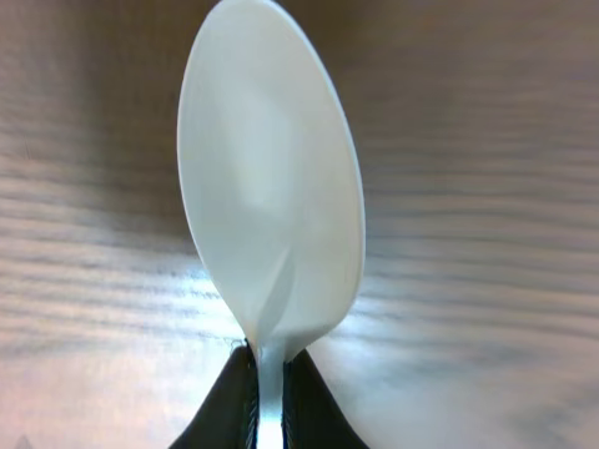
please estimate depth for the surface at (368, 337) About 13.3 centimeters.
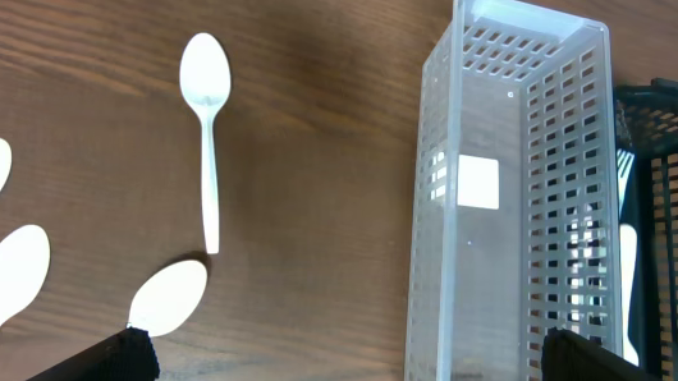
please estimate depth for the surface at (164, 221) About 30.7 centimeters.
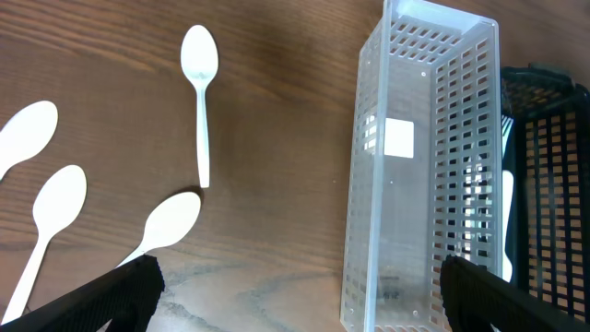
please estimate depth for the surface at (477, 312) About 7.3 centimeters.
